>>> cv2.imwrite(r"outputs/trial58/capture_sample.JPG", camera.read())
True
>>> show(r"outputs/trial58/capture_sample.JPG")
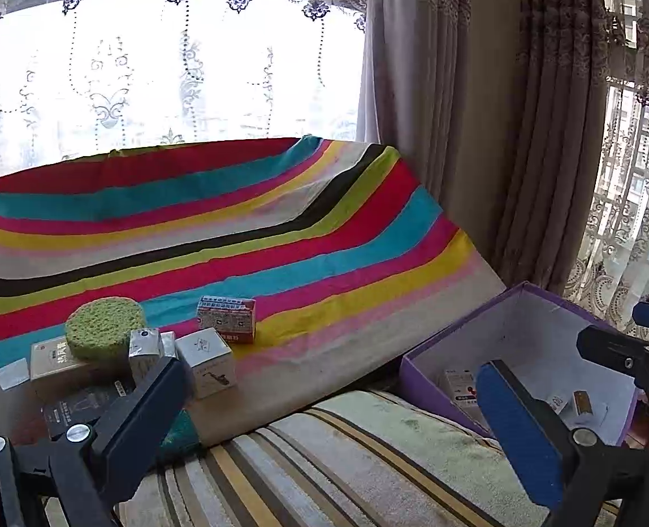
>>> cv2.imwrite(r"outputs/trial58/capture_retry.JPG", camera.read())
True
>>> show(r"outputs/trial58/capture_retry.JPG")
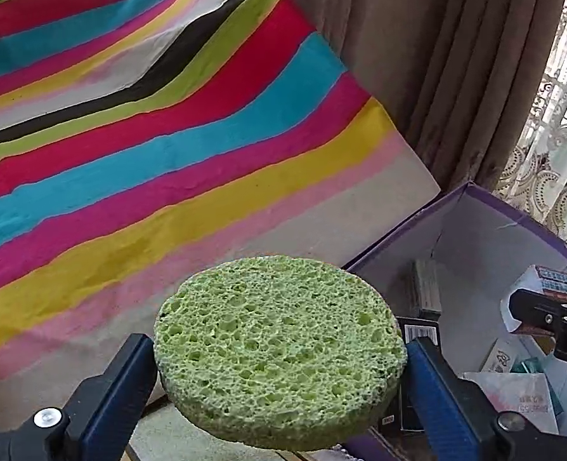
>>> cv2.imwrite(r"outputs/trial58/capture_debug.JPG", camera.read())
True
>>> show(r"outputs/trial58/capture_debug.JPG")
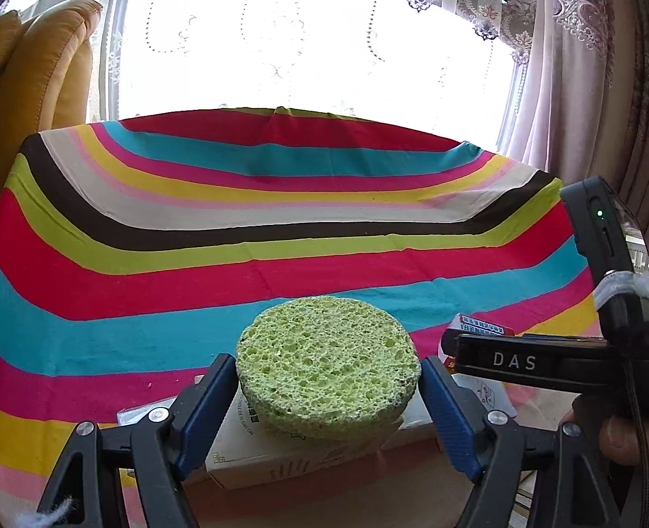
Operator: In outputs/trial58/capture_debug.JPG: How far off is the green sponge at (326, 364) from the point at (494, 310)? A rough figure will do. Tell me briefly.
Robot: It's about 26 cm.
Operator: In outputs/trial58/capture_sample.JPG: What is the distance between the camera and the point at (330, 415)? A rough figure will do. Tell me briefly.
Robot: 25 cm or so.
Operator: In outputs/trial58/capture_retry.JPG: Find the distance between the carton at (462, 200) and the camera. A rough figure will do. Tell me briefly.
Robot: Around 40 cm.
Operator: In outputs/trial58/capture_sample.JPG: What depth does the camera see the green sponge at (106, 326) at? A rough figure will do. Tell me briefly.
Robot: Maybe 25 cm.
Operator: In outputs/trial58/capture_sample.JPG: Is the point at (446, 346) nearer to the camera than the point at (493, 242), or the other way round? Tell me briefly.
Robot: The point at (446, 346) sits closer.
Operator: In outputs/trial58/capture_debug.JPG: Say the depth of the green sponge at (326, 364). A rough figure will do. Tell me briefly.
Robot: The camera is 10 cm from the green sponge at (326, 364).
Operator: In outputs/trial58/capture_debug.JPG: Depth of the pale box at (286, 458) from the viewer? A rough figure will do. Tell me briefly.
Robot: Roughly 10 cm.
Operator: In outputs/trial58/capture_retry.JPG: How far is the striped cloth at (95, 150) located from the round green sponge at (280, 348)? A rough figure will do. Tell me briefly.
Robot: approx 32 cm
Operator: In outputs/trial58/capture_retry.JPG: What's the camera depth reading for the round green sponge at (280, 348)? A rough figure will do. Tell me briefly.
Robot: I'd estimate 11 cm.
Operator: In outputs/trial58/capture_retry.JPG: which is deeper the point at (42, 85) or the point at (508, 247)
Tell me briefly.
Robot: I think the point at (42, 85).
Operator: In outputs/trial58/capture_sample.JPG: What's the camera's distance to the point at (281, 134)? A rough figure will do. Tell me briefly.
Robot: Maybe 83 cm.
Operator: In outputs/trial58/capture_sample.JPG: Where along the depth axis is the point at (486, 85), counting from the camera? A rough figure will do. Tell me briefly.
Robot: About 81 cm.
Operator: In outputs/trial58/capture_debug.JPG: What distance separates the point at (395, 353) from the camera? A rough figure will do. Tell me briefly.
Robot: Close to 11 cm.
